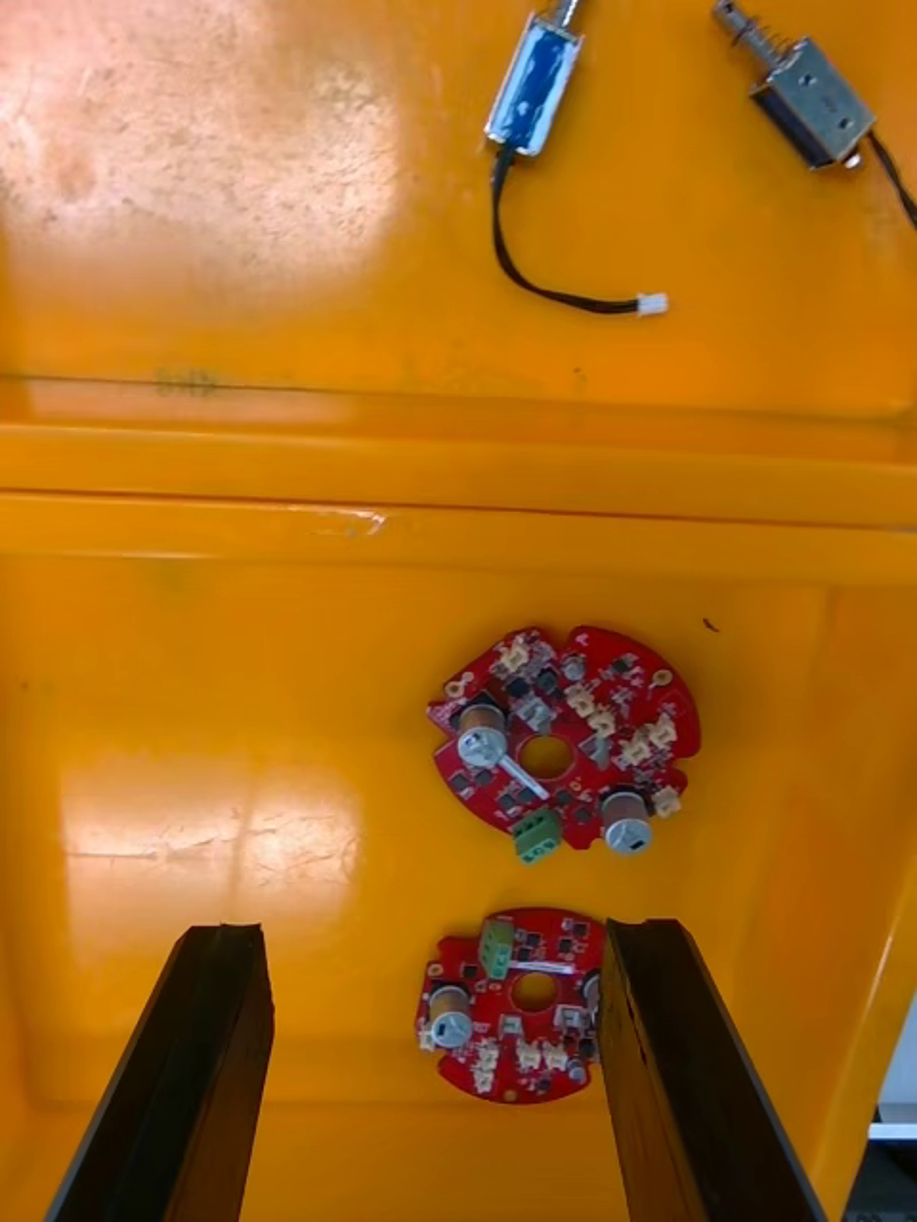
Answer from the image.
- the green terminal block located at (539, 833) measured width: 0.018 m
- the green terminal block located at (539, 833) to the circuit board located at (511, 1041) straight line: 0.105 m
- the circuit board located at (511, 1041) camera range: 0.305 m
